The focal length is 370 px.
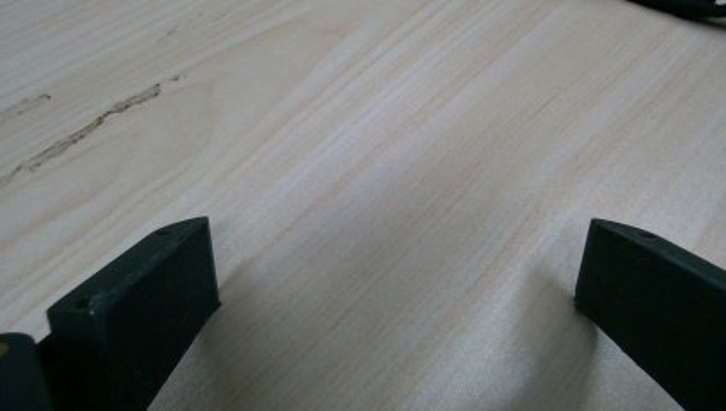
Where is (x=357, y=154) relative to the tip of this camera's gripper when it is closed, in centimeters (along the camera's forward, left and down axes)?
(0.5, 1.2, -2.2)

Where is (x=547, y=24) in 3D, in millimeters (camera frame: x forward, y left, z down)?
(146, -74, -72)

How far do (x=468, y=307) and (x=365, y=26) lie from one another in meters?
0.112

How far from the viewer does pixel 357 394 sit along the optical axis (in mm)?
87

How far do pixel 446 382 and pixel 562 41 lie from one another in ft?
0.431

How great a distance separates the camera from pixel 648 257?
0.216ft

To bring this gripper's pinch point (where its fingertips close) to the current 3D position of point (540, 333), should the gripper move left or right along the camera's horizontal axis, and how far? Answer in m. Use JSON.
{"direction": "right", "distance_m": 0.034}

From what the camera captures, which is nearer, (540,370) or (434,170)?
(540,370)

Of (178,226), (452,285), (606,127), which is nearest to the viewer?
(178,226)

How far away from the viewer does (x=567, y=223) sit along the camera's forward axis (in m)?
0.107

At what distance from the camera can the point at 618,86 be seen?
0.131m

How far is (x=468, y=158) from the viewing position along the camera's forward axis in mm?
117

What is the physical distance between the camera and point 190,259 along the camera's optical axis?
7.5cm

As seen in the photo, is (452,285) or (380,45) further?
(380,45)

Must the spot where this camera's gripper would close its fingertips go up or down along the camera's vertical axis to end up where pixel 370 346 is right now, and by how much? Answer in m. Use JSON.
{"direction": "down", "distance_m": 0.029}

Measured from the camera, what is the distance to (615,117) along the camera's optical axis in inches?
4.91

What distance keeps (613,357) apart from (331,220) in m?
0.080

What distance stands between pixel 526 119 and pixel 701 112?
60 millimetres

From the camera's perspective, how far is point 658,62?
0.137 m

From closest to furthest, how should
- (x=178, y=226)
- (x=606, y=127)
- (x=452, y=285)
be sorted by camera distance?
(x=178, y=226)
(x=452, y=285)
(x=606, y=127)

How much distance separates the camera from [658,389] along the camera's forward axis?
0.285 ft

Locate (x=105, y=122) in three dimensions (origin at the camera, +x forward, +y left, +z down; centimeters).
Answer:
(12.3, 8.6, -2.8)

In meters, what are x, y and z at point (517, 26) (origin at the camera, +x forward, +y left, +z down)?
(0.146, -0.062, -0.071)

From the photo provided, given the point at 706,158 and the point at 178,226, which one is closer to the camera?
the point at 178,226

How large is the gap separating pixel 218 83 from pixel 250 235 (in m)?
0.061

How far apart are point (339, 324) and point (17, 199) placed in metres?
0.103

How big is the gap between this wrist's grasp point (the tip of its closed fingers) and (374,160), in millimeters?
22
